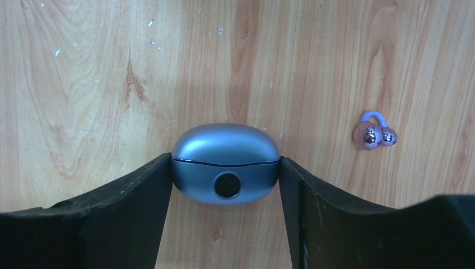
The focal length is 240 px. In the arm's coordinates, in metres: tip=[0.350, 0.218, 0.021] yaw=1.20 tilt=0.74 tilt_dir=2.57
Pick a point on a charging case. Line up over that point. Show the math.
Charging case: pixel (224, 153)
Going straight down, the gripper lands at: (225, 162)
Gap right in the image ≈ -0.003 m
Gap up in the image ≈ 0.010 m
Image right, in the arm's axes = (cos(yaw), sin(yaw)) = (cos(1.20), sin(1.20)) = (0.362, 0.932)
Image up, in the arm's axes = (-sin(yaw), cos(yaw)) = (-0.932, 0.362)
Move = gap right × image right + gap up × image up = -0.003 × (0.362, 0.932) + 0.010 × (-0.932, 0.362) = (-0.010, 0.001) m
Goal = tip + move = (0.350, 0.218) + (-0.010, 0.001) = (0.340, 0.219) m
Length of the move = √((-0.010)² + 0.001²) = 0.010 m
Lined up before moving (within 0.02 m)? 0.010 < 0.02, so yes
